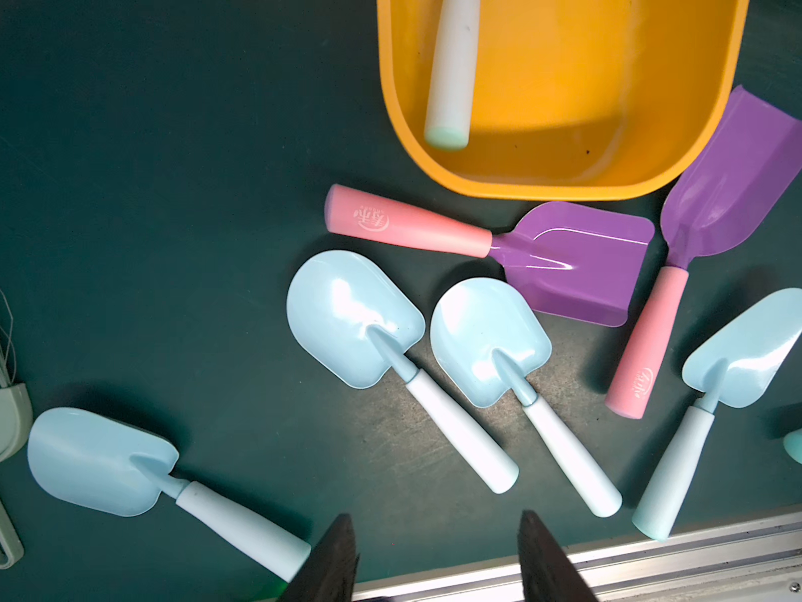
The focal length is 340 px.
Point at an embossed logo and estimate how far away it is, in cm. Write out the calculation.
Location: (370, 218)
Edges: (353, 214), (388, 223)
Apparent span = √((388 - 353)² + (223 - 214)²) = 36 px
Physical span ≈ 2.0 cm
Distance from the camera = focal length × physical span / apparent span = 340 × 2.0 / 36 = 18.9 cm
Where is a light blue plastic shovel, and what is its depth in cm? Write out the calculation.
Location: (731, 368)
Edges: (632, 516), (782, 289)
Apparent span = √((782 - 632)² + (516 - 289)²) = 272 px
Physical span ≈ 19.8 cm
Distance from the camera = focal length × physical span / apparent span = 340 × 19.8 / 272 = 24.8 cm
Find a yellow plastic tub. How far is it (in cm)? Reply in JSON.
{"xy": [604, 80], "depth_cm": 21.1}
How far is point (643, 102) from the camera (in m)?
0.20
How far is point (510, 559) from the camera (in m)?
0.30
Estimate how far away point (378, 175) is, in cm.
21.7
